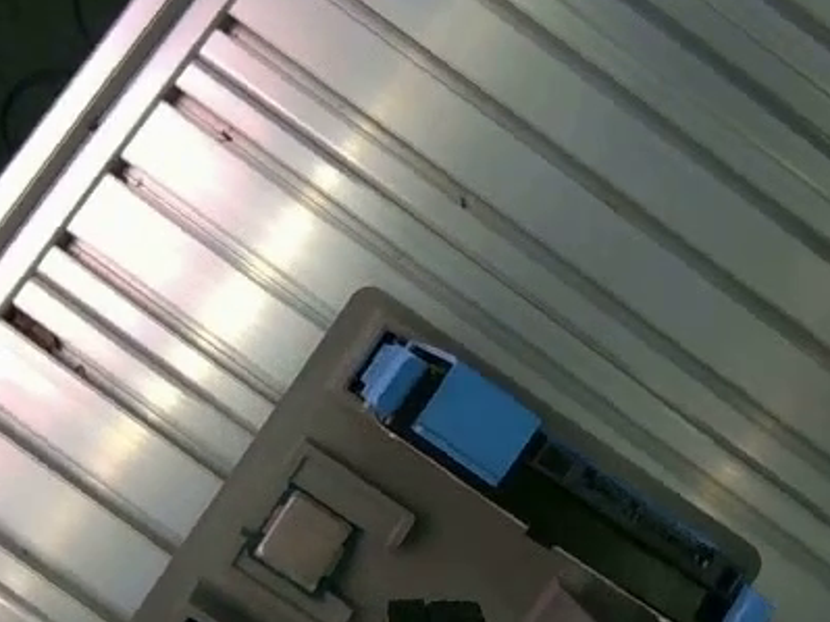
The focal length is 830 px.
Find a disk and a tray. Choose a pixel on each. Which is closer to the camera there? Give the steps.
Disk: pixel (469, 417), depth ≈ 20.6 cm
Tray: pixel (317, 435), depth ≈ 35.4 cm
Depths: 20.6 < 35.4
Closer to the camera: disk
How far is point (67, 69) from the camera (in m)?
1.180
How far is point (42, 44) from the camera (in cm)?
117.8
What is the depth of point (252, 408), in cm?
36.2
